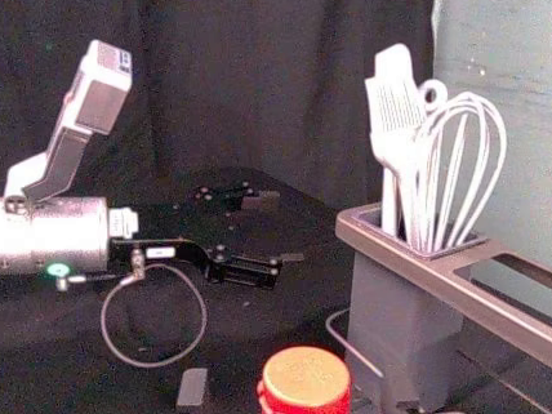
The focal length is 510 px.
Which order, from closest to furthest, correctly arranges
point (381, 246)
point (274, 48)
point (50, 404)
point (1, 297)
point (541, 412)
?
1. point (381, 246)
2. point (50, 404)
3. point (541, 412)
4. point (1, 297)
5. point (274, 48)

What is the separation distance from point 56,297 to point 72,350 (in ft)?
0.293

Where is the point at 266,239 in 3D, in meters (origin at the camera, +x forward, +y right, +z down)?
(0.655, -0.013, 0.041)

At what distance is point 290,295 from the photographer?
1.721 ft

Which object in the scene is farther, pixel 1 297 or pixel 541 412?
pixel 1 297

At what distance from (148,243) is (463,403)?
27.4 centimetres

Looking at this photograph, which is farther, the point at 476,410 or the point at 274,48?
the point at 274,48

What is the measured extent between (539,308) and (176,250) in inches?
27.44

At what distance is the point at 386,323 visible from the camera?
1.009ft

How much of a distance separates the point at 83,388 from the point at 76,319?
9.3 centimetres

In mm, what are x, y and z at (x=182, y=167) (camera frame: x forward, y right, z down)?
(866, -160, -69)

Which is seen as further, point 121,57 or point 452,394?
point 452,394

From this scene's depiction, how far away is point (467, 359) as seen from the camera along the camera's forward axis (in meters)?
0.451

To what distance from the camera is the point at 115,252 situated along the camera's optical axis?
37.1 cm

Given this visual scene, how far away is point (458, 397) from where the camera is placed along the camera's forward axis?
40.8 cm

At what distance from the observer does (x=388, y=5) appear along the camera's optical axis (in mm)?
845

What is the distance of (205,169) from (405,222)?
0.631 metres

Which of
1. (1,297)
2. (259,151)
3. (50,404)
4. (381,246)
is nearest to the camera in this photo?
(381,246)

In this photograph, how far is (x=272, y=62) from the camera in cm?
83.9

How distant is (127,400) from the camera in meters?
0.372

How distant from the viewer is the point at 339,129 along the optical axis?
3.045 ft

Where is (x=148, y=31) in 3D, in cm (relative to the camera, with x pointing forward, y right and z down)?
(74.7, -19.0, -26.2)

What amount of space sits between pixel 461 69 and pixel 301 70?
27.2cm
